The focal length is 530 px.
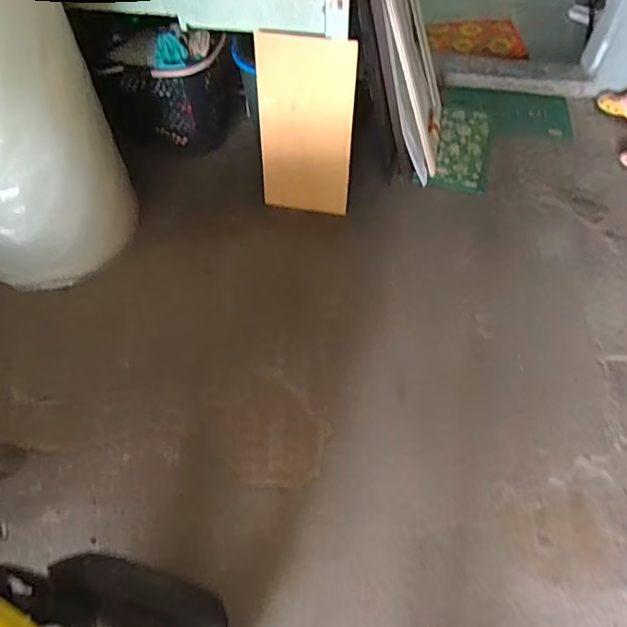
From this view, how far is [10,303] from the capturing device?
1783 mm

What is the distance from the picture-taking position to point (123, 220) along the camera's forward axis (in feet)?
5.948

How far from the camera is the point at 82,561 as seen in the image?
40.49 inches

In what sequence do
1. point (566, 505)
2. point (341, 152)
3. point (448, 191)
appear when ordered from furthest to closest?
point (448, 191)
point (341, 152)
point (566, 505)

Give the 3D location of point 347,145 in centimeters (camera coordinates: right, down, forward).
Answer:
(11.0, -55.1, 173.0)

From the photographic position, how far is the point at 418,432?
4.866ft

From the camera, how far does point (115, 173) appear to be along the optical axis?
1.738m

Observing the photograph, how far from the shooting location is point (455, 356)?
1.598 m

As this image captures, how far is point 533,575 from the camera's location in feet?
4.213

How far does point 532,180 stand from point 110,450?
1.760 meters

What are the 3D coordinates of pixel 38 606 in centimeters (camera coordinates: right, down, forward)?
(-54.4, 57.9, 104.4)

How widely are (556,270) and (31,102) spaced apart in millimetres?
1649

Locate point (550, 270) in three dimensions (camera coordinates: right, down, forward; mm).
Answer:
(793, -144, 1770)

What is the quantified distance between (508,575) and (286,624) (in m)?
0.548

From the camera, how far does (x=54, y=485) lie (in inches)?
55.70

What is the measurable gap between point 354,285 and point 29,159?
3.306ft

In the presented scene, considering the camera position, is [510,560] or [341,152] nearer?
[510,560]

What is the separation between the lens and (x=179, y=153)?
202.3cm

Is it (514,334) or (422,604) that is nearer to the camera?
(422,604)

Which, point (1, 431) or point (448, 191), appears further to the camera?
point (448, 191)

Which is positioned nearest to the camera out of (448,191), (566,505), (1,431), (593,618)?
(593,618)

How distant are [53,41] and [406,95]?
3.488 ft

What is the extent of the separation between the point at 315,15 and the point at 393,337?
0.952 metres
